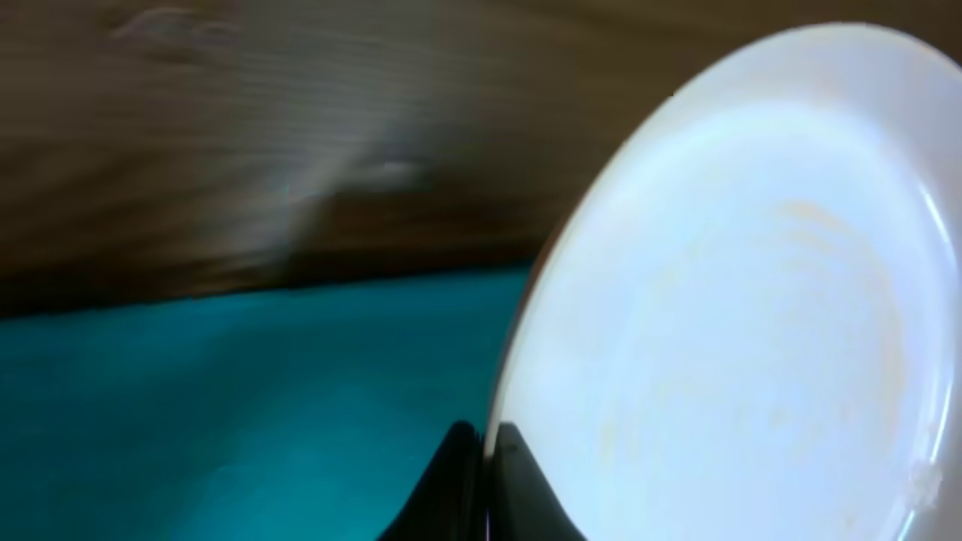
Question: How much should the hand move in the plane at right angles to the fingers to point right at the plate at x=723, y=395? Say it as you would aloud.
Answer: Right by five centimetres, up by zero centimetres

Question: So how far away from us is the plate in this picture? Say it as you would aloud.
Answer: Ten centimetres

